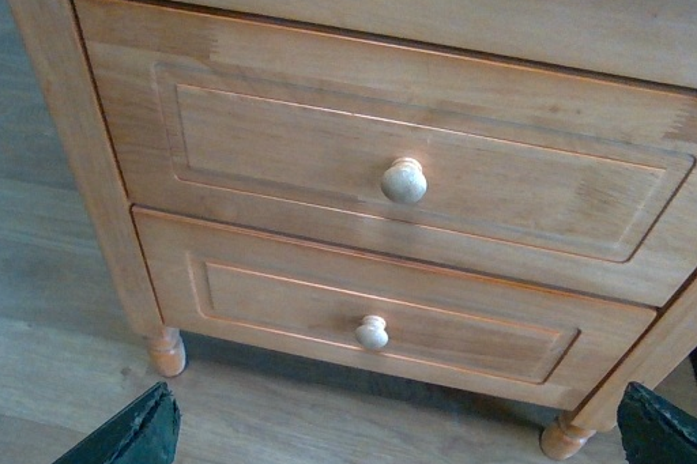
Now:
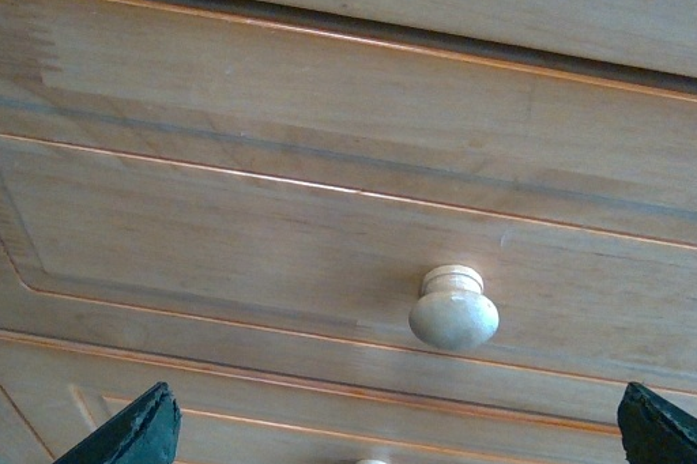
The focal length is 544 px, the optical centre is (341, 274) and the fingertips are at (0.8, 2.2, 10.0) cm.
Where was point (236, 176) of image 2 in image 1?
[295, 106]
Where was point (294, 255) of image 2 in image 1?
[323, 152]
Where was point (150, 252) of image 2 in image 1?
[248, 152]
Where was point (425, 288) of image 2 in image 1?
[390, 170]
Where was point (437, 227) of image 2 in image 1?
[394, 134]
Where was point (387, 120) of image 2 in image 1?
[365, 76]
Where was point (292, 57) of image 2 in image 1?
[321, 46]
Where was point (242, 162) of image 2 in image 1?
[298, 99]
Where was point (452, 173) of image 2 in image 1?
[398, 103]
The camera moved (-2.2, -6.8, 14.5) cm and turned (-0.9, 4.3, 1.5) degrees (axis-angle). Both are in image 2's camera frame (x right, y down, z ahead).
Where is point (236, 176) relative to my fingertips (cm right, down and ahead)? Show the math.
In image 1: (295, 106)
Lens distortion: small
Without the rotation = (295, 106) rotated by (0.9, -4.3, -1.5) degrees = (249, 97)
Shift in y = 97 - 176 = -79 px
Pixels from centre = 97 - 274 = -177 px
Depth = (focal length · move down - pixels from centre · move ahead) / shift = (544 · (-6.8) - (-177) · 14.5) / (-79) = (-3699.2 - (-2566.5)) / (-79) = -1132.7 / (-79) = 14.3 cm
Right of the camera = (x - centre x) · depth / focal length = (236 - 341) · 14.3 / 544 = -2.8 cm
Down from the camera = (y - centre y) · depth / focal length = (176 - 274) · 14.3 / 544 = -2.6 cm
From the fingertips = (right, down, depth) - fingertips = (-2.8, -2.6, 14.3) - (0.8, 2.2, 10.0) = (-3.6, -4.8, 4.3) cm
Would closing now pinch that exact spot? no
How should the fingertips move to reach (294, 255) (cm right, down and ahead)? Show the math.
In image 1: (323, 152)
Lens distortion: small
Without the rotation = (323, 152) rotated by (0.9, -4.3, -1.5) degrees = (278, 143)
Shift in y = 143 - 255 = -112 px
Pixels from centre = 143 - 274 = -131 px
Depth = (focal length · move down - pixels from centre · move ahead) / shift = (544 · (-6.8) - (-131) · 14.5) / (-112) = (-3699.2 - (-1899.5)) / (-112) = -1799.7 / (-112) = 16.1 cm
Right of the camera = (x - centre x) · depth / focal length = (294 - 341) · 16.1 / 544 = -1.4 cm
Down from the camera = (y - centre y) · depth / focal length = (255 - 274) · 16.1 / 544 = -0.6 cm
From the fingertips = (right, down, depth) - fingertips = (-1.4, -0.6, 16.1) - (0.8, 2.2, 10.0) = (-2.2, -2.8, 6.1) cm
Would closing now pinch that exact spot? no
